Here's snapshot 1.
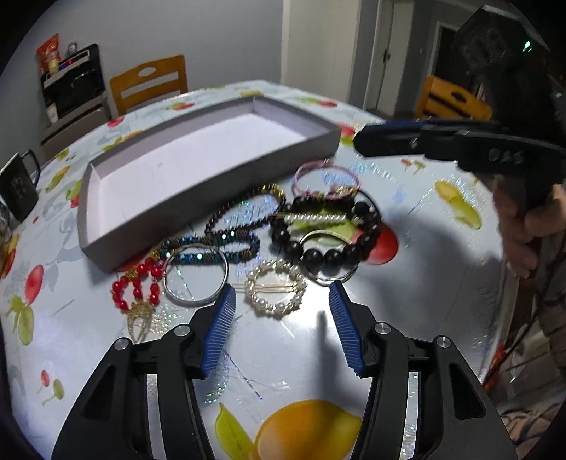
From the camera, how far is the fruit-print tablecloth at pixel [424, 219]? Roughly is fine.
Approximately 0.19 m.

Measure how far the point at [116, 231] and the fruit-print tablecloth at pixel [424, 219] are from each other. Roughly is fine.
Approximately 0.28 m.

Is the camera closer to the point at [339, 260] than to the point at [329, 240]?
Yep

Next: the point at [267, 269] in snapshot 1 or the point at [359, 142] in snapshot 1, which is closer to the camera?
The point at [359, 142] in snapshot 1 is in front.

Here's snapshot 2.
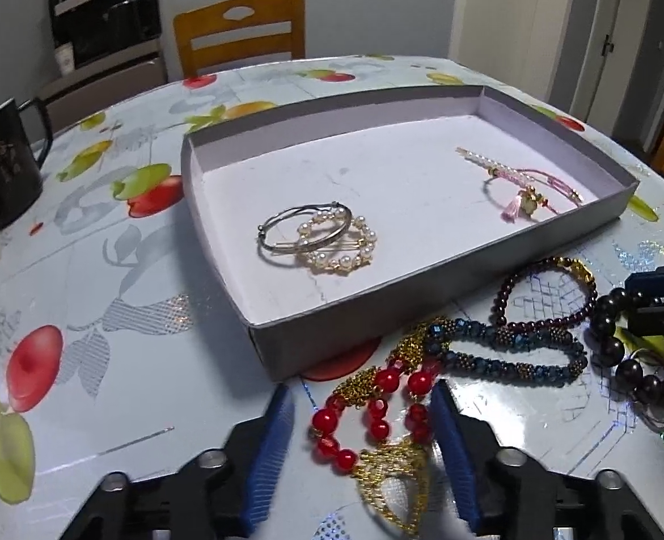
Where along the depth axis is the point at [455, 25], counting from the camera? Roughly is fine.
Close to 1.32 m.

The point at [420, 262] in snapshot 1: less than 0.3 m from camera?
Yep

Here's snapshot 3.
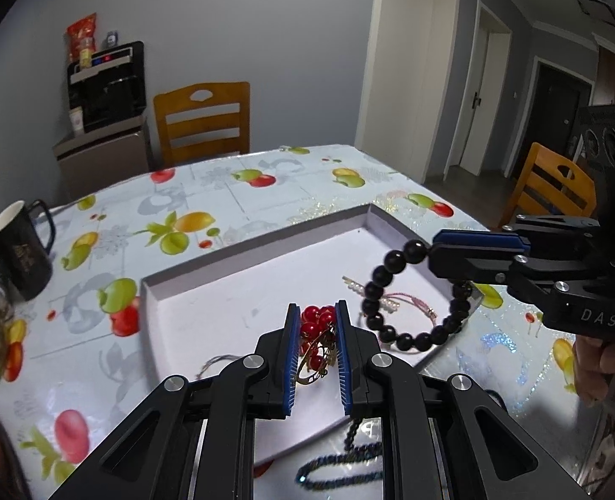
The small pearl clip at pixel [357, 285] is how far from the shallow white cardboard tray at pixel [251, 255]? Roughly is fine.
About 0.12 m apart.

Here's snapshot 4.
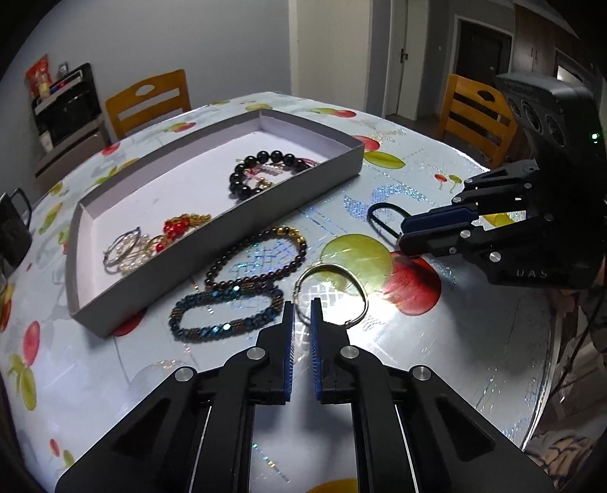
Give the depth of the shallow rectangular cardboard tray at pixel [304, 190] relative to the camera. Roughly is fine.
Estimated at 0.19 m.

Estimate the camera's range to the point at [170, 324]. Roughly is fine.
About 0.13 m.

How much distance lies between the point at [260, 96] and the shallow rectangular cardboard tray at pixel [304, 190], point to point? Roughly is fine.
That's roughly 0.52 m.

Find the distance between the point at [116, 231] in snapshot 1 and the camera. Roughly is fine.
Roughly 0.13 m.

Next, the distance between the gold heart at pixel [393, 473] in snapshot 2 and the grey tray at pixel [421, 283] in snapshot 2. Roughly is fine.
Around 0.07 m.

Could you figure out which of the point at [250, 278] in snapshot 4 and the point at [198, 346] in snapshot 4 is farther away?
It's the point at [250, 278] in snapshot 4.

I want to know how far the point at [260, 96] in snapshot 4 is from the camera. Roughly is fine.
Around 0.53 m.

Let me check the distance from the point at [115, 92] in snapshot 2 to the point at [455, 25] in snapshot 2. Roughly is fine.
Best guess: 1.48 m.

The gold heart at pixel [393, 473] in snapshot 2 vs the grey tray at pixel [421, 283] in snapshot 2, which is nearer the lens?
The gold heart is the nearer one.

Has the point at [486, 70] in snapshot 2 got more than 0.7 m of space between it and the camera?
Yep

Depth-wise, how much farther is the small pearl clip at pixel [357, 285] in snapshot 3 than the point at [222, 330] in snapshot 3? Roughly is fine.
Roughly 0.05 m.

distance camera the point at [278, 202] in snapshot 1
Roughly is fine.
It's 0.20 m away.

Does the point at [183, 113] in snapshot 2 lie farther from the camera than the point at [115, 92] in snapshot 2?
Nope

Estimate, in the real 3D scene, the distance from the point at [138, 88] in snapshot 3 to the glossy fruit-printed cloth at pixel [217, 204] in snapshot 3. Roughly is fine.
Around 0.98 m.

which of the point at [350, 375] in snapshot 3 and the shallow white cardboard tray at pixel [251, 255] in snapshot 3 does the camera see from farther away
The shallow white cardboard tray at pixel [251, 255] in snapshot 3, it's more distant.

